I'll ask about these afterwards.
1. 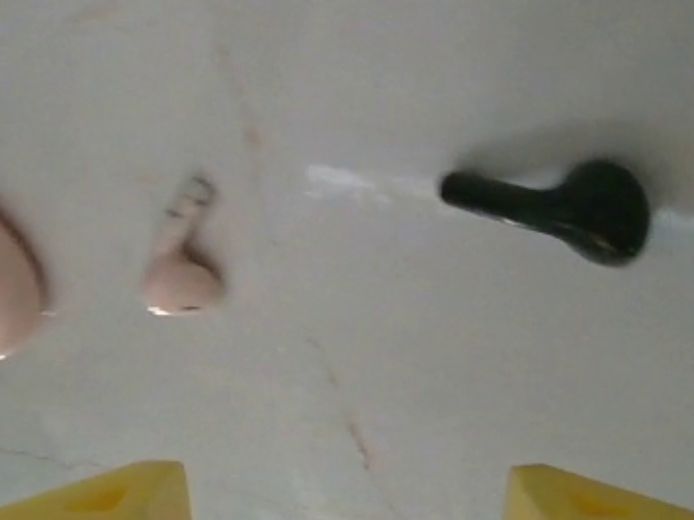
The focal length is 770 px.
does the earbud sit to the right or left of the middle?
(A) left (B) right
A
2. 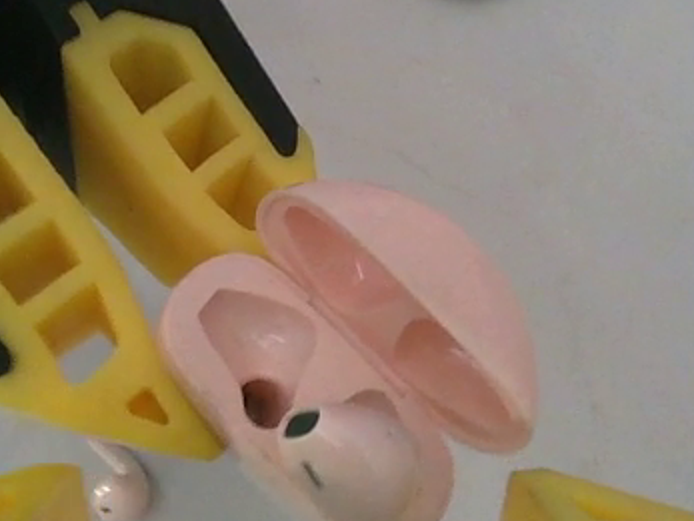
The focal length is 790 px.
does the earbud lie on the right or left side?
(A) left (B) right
A
